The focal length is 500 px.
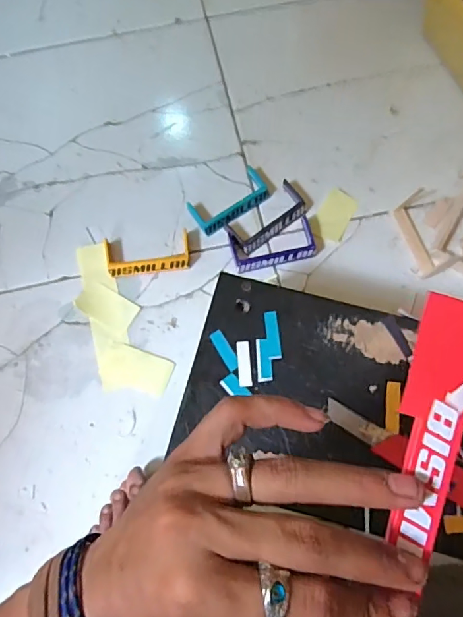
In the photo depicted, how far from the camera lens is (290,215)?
25.99 inches

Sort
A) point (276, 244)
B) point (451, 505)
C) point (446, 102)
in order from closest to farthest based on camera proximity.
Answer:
point (451, 505) < point (276, 244) < point (446, 102)

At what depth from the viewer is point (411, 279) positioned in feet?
2.076

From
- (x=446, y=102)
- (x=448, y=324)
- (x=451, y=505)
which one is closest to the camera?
(x=448, y=324)

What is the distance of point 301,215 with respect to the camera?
65.8cm

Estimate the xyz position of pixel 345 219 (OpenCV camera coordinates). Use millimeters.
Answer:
(153, -120, 667)

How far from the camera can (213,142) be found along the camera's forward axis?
70.7cm

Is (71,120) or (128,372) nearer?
(128,372)

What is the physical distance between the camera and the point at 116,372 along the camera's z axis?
609mm

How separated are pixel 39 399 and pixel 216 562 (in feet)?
1.576

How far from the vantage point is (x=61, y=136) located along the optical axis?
2.341 feet

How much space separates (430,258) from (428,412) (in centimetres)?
47.4

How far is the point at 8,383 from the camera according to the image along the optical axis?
61.0 centimetres

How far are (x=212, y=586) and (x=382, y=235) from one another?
0.560 metres

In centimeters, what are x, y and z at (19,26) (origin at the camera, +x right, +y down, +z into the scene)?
(-33.3, -44.3, 77.8)

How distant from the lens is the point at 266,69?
0.767 metres

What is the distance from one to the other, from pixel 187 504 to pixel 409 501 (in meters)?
0.089

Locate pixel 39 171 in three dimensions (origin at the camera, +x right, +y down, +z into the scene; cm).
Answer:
(-27.2, -19.4, 70.3)

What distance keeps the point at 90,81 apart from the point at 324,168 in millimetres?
369

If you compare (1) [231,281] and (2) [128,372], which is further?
(2) [128,372]

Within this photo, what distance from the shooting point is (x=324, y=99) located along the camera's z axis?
2.373 ft

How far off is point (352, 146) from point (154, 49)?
0.338 metres

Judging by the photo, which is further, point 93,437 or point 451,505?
point 93,437
